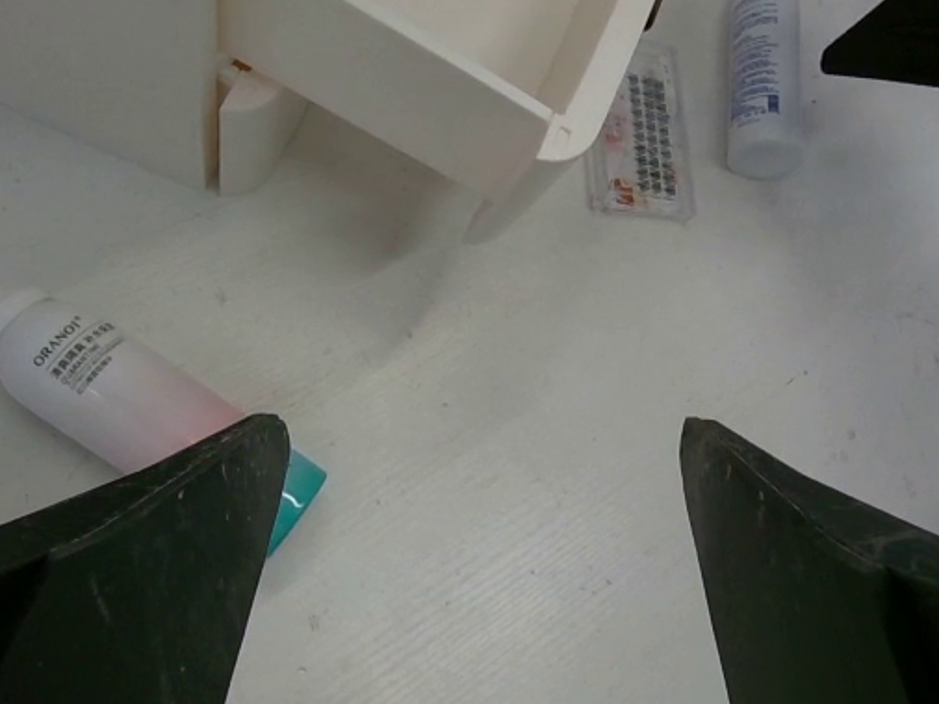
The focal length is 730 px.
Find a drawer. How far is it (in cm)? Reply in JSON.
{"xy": [466, 12], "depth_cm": 31.4}
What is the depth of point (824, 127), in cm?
50.7
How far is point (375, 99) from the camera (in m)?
0.261
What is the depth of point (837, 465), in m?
0.437
